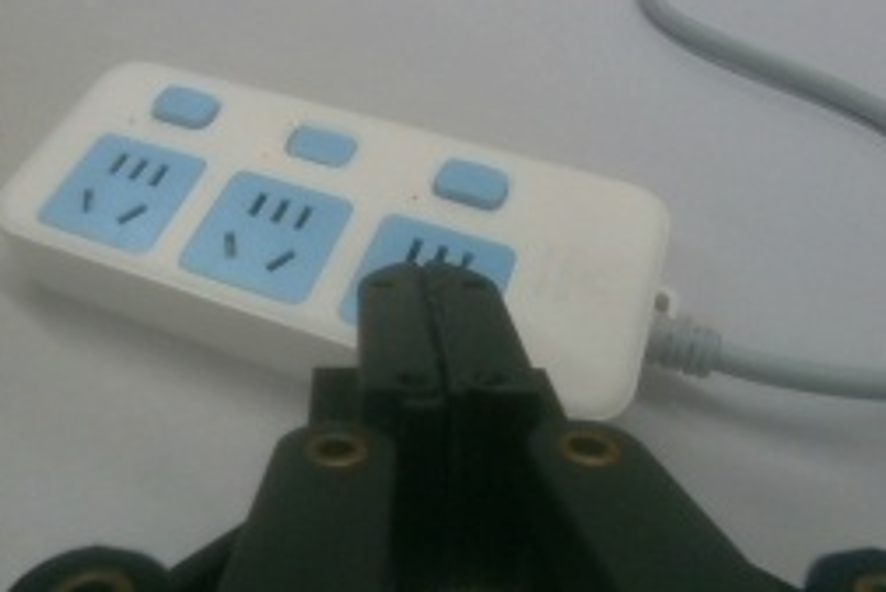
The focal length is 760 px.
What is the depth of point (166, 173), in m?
0.203
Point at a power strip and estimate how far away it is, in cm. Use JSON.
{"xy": [208, 208], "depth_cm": 19.5}
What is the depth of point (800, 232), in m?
0.223
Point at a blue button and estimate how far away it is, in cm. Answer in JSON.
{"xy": [471, 183], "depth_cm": 19.5}
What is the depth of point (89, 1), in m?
0.295
